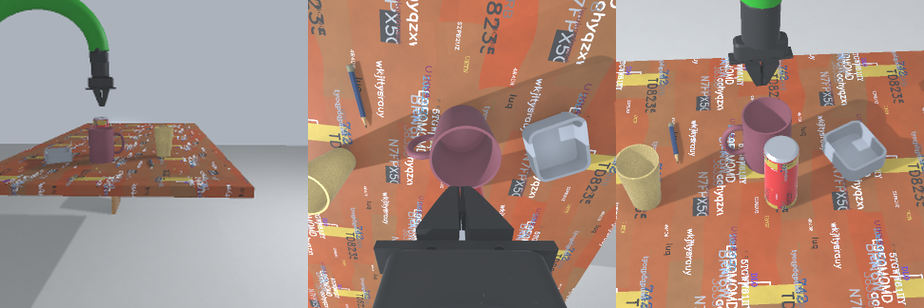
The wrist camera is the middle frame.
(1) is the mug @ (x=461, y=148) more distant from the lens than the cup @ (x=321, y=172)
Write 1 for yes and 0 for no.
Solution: 1
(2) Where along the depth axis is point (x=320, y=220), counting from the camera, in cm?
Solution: 39.3 centimeters
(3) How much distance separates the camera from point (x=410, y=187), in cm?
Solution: 36.4 centimeters
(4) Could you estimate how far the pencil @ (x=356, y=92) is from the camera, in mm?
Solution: 279 millimeters
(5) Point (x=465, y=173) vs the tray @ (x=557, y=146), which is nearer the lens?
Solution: point (x=465, y=173)
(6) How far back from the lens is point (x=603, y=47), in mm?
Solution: 278 millimeters
